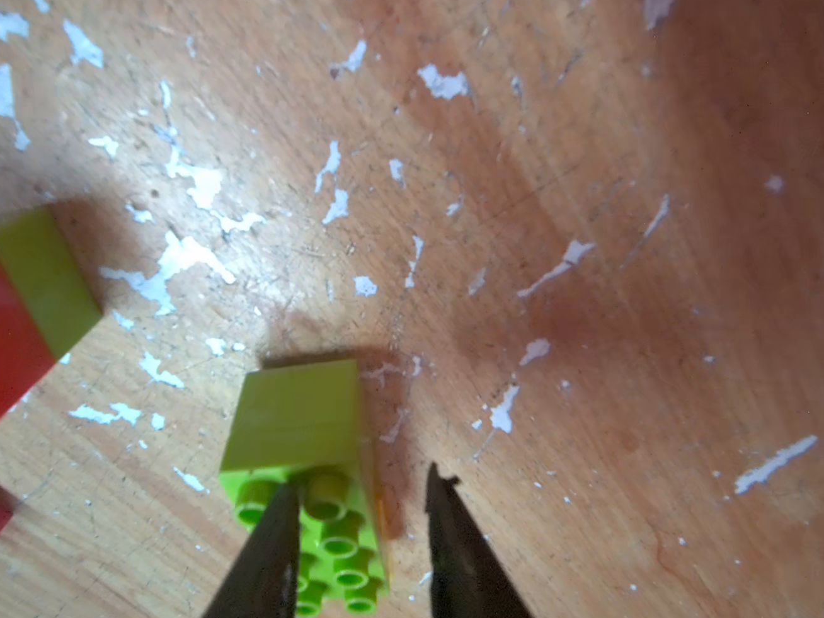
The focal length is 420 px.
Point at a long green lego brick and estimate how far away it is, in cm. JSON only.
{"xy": [25, 240], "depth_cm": 9.7}
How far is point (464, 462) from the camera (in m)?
0.136
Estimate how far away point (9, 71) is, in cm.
9.3
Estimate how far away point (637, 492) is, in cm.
14.0
